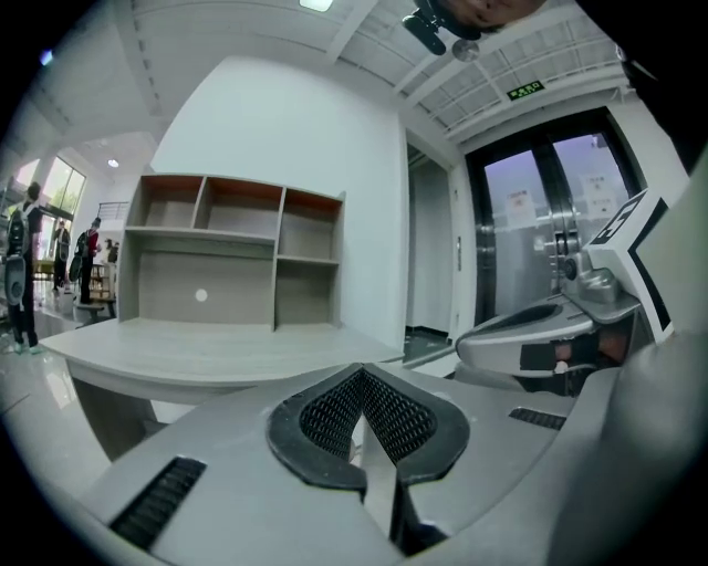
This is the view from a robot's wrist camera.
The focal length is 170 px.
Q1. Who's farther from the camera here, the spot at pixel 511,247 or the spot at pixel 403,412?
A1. spot at pixel 511,247

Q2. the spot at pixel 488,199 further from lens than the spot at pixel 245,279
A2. Yes.

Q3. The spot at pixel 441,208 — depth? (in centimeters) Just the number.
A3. 184

